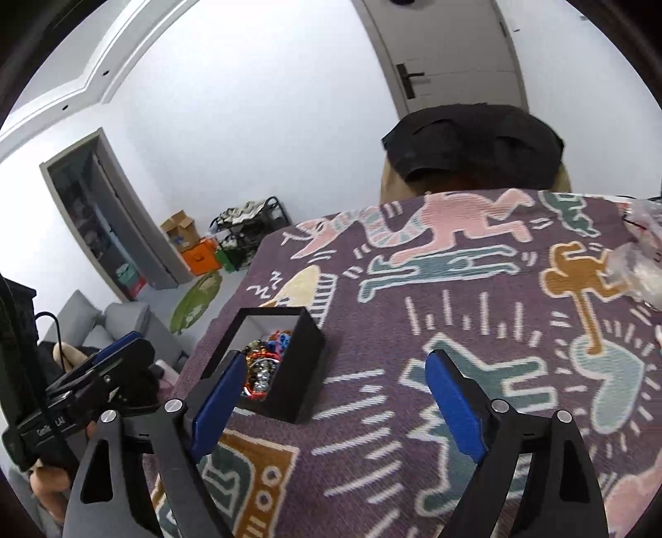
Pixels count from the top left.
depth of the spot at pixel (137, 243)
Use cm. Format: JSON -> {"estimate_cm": 217.9}
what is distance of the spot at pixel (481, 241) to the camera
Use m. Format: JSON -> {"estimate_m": 0.336}
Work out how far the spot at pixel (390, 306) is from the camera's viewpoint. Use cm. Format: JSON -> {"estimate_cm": 31.3}
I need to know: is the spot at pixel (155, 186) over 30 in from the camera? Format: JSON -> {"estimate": true}
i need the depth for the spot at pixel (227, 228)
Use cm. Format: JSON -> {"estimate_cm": 188.9}
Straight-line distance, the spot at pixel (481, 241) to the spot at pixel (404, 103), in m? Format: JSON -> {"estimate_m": 1.350}
